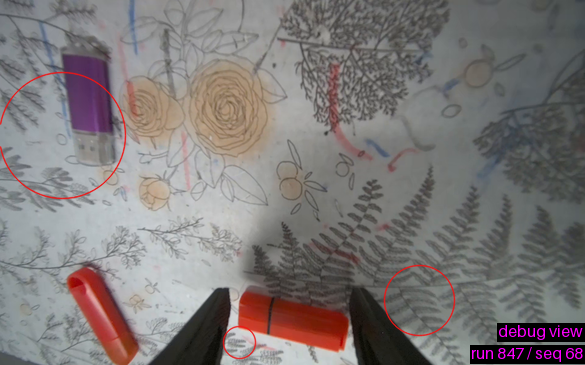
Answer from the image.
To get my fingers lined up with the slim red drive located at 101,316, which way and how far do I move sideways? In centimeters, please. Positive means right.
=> -11.4
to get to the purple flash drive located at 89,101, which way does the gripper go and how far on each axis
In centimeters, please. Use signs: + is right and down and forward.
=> (-9.3, -7.7, 3.7)
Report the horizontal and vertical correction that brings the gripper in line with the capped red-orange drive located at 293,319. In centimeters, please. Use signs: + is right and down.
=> (0.1, 1.6)
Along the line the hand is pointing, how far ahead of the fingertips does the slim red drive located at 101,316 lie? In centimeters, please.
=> 1.3
